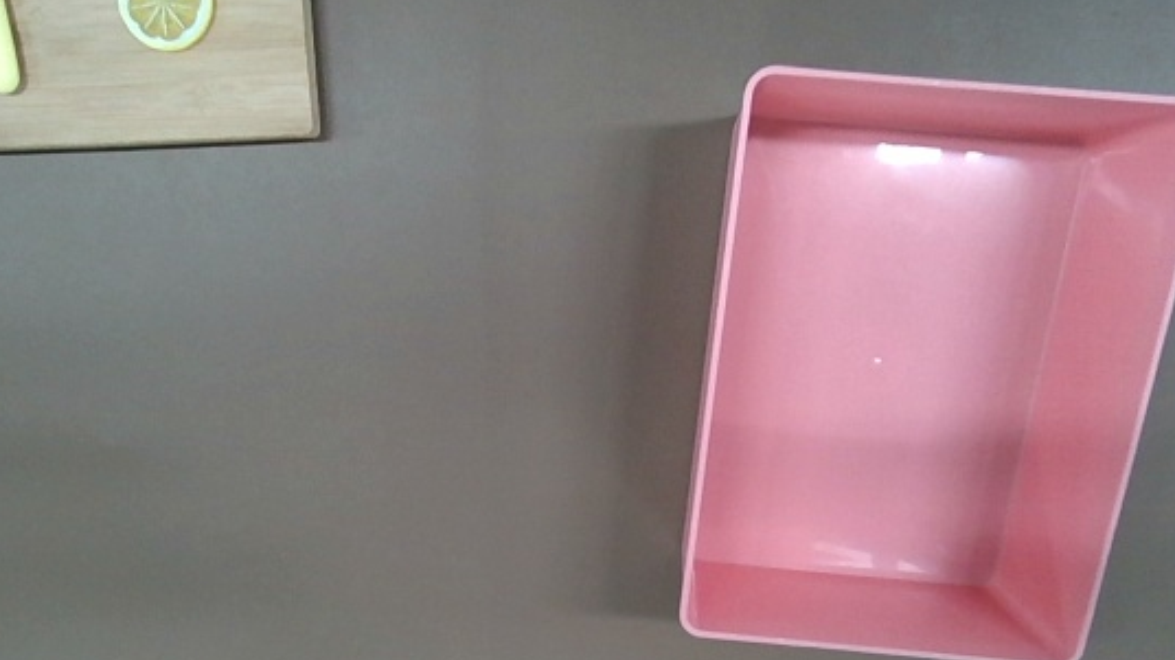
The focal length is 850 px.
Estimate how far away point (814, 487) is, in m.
0.589
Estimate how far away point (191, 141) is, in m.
0.548
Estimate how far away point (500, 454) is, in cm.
59.6
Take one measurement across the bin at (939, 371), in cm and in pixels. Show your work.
Actual size ~ 32.6 cm
Edge pixels: (918, 655), (977, 84)
Size in pixels = sqrt((977 - 918)**2 + (655 - 84)**2) = 574 px
